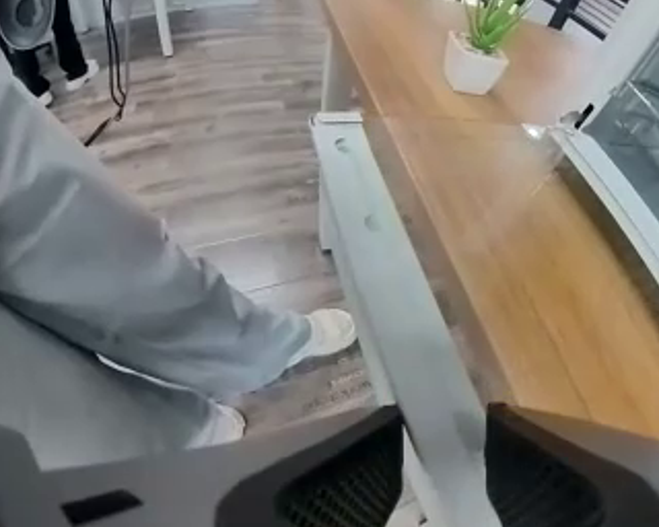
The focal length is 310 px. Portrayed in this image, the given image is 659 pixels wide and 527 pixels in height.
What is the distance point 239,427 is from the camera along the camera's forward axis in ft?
2.54

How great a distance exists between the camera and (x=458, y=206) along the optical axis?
0.622ft

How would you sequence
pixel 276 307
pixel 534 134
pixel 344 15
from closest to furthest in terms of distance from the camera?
pixel 534 134 → pixel 344 15 → pixel 276 307

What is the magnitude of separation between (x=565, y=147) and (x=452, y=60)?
14.0 cm

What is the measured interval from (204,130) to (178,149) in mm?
147

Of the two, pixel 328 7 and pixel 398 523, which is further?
pixel 398 523

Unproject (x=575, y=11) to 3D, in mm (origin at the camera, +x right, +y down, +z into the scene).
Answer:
(929, -1107, 808)

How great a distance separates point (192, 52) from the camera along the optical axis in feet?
5.72

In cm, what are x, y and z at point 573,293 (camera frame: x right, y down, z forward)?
(15.0, 2.0, 15.5)

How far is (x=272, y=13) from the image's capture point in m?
2.10

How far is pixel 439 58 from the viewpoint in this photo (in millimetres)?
306

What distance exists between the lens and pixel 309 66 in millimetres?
1673

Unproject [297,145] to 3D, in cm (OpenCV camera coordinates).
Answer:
(-15.1, -49.5, 132.4)

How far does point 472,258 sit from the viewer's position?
0.17 m

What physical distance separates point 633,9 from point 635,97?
0.08 m

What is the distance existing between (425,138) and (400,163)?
38mm

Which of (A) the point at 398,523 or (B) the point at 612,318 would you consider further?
(A) the point at 398,523

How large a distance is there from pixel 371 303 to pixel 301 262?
93.0 cm

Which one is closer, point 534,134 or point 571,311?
point 571,311

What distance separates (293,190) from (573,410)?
1.16 meters

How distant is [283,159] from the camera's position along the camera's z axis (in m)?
1.28

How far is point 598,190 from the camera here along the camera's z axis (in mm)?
177

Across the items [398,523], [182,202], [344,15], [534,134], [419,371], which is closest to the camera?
[419,371]
